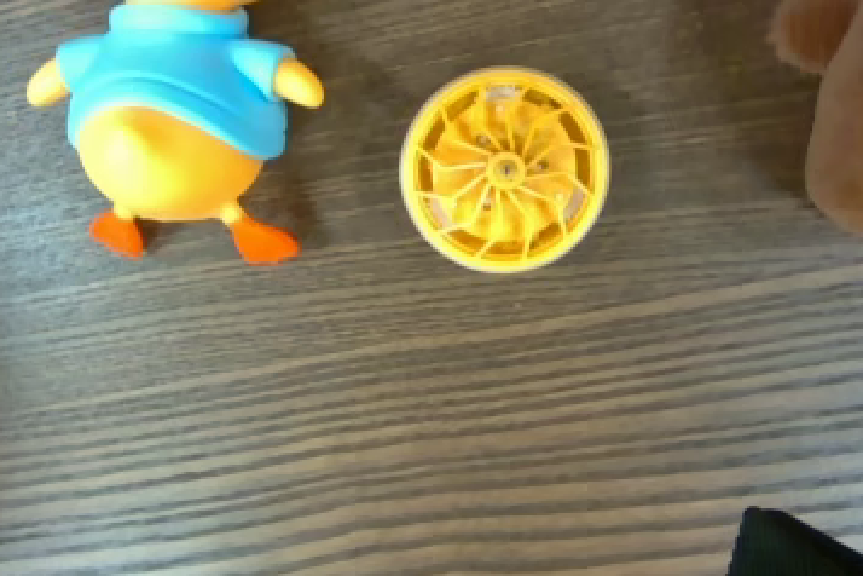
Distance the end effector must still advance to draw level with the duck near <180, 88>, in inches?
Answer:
Close to 4.5 in.
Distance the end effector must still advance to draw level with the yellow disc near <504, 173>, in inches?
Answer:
Close to 4.5 in.
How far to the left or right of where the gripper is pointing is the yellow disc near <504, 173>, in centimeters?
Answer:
3.8 cm right, approximately.
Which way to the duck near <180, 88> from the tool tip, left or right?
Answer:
That's left.
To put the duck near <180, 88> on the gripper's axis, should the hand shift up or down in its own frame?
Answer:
Move the gripper up.
